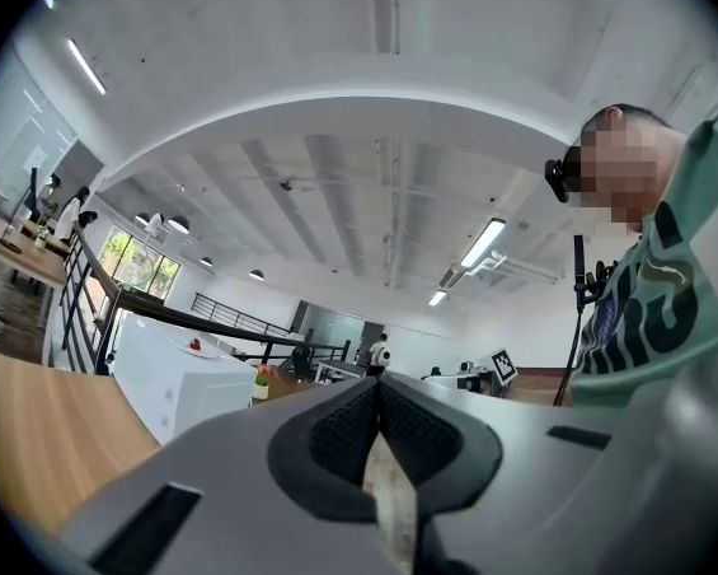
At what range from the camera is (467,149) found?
28.02 inches

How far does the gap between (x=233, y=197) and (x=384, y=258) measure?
425.7cm

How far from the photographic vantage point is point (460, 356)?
5.363 m

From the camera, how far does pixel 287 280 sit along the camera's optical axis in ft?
22.472

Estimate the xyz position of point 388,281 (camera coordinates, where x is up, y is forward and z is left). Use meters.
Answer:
(0.177, 6.003, -0.922)

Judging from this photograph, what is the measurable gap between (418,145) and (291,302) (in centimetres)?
595.6

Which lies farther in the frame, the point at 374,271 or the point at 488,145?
the point at 374,271

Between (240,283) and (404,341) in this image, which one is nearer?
(404,341)

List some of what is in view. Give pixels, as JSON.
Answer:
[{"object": "strawberry", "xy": [193, 346]}]

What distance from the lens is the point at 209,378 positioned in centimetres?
39.9

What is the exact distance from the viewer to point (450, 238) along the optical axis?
10.515 ft

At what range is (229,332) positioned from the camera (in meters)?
1.444

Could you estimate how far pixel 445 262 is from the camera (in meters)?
3.984

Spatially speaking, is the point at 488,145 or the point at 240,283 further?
the point at 240,283

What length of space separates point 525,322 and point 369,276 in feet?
15.776

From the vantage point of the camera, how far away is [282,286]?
6777 mm

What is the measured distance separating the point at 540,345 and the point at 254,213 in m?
7.055

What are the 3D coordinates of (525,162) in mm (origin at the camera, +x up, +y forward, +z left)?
(599, 620, -787)
